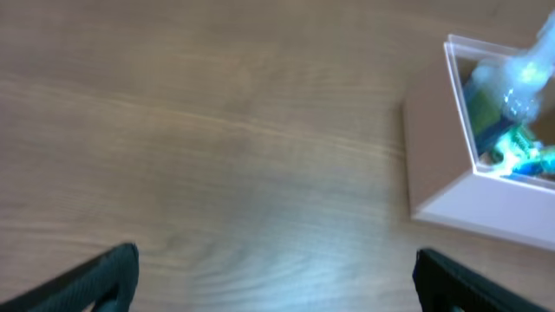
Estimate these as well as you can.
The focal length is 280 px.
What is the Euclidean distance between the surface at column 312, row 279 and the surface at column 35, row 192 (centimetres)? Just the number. 28.3
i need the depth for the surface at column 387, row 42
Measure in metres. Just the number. 0.494
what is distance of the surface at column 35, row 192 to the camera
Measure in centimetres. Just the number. 27.5
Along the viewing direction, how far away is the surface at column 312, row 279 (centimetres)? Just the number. 26.2
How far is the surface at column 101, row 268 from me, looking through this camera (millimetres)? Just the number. 74
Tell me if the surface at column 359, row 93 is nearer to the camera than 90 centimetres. Yes
